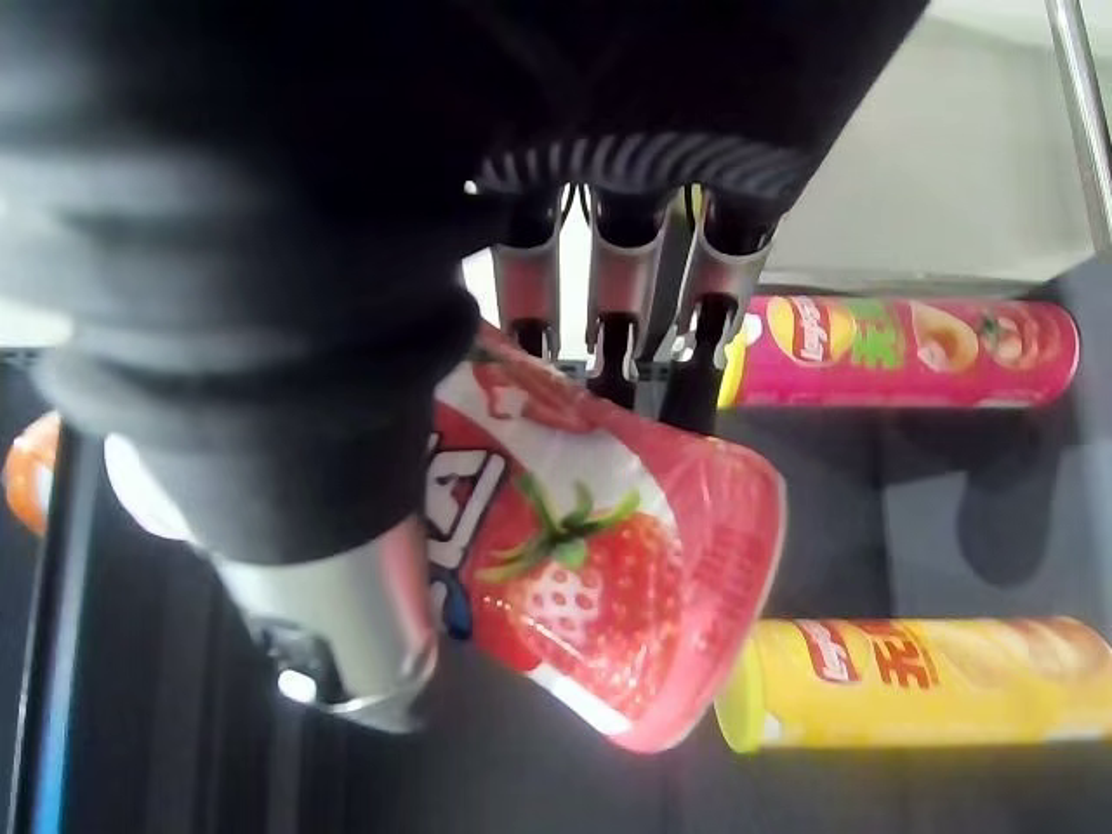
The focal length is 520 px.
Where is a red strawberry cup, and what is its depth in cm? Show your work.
Location: (603, 539)
Opposite edges: (519, 671), (636, 417)
Size in the image = √((636 − 519)² + (671 − 417)²) = 280 px
Physical size ≈ 5.0 cm
Depth = focal length × physical size / size in the image = 520 × 5.0 / 280 = 9.3 cm
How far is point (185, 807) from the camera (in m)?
0.23
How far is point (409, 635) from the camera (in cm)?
7.5
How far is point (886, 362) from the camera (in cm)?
28.6
